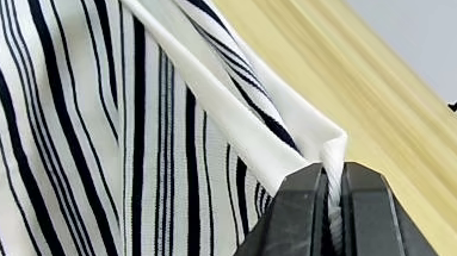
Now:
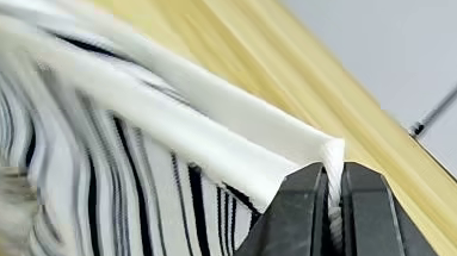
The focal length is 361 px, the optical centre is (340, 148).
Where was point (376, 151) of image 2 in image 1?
[424, 116]
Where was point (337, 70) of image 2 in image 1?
[381, 45]
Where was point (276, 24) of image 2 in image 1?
out of view
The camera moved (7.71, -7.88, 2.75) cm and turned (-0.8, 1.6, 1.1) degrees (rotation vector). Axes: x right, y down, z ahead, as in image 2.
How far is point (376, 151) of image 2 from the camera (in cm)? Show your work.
Match in image 1: (424, 116)
Lens distortion: small
Corrected for the turn = (424, 116) rotated by (0.8, -1.6, -1.1) degrees = (413, 110)
Parallax in y = 110 - 151 = -41 px
Pixels from centre = 110 - 148 = -38 px
Depth = (focal length * move down - pixels from centre * move ahead) / parallax = (361 * (-7.88) - (-38) * 2.75) / (-41) = (-2844.68 - (-104.5)) / (-41) = -2740.18 / (-41) = 66.8 cm
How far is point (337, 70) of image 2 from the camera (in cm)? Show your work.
Match in image 1: (381, 45)
Lens distortion: small
Corrected for the turn = (381, 45) rotated by (0.8, -1.6, -1.1) degrees = (369, 39)
Parallax in x = 369 - 337 = 32 px
Pixels from centre = 369 - 340 = 29 px
Depth = (focal length * move right - pixels from centre * move ahead) / parallax = (361 * 7.71 - 29 * 2.75) / 32 = (2783.31 - 79.75) / 32 = 2703.56 / 32 = 84.5 cm
